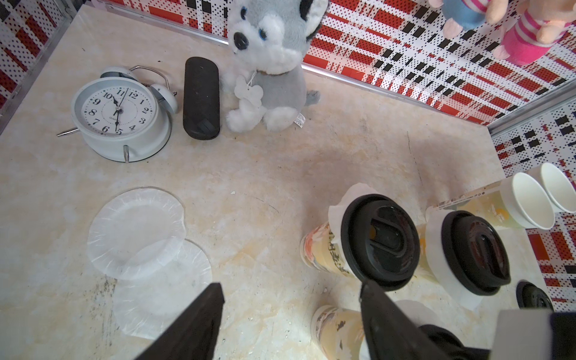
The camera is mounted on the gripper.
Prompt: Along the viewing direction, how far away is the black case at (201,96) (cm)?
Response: 35.6 centimeters

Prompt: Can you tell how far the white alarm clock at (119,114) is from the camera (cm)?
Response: 29.7 centimeters

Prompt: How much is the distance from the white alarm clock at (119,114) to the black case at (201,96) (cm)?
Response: 12.2 centimeters

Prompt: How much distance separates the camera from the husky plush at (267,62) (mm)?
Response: 276 millimeters

